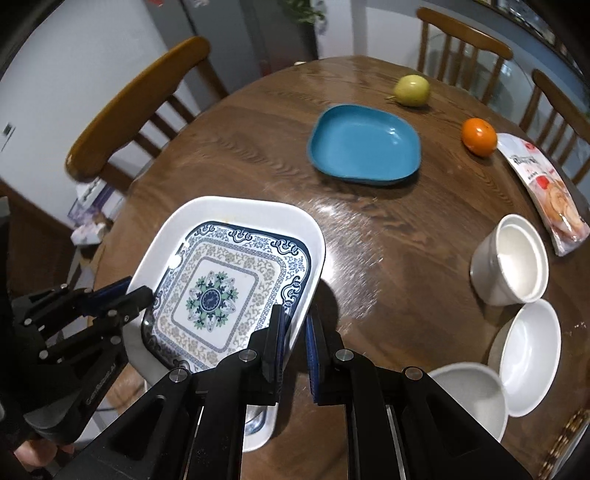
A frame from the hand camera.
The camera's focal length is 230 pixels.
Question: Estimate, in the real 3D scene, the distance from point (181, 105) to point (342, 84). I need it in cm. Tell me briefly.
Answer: The distance from point (181, 105) to point (342, 84) is 36.5 cm.

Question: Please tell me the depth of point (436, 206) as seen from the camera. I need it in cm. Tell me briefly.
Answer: The depth of point (436, 206) is 22.0 cm.

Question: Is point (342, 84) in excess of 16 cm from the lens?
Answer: Yes

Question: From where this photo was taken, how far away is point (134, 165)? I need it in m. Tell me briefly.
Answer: Relative to the camera, point (134, 165) sits at a depth of 1.314 m.

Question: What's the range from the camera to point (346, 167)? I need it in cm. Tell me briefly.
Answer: Measured from the camera, point (346, 167) is 24.8 cm away.

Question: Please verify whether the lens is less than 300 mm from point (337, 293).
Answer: Yes

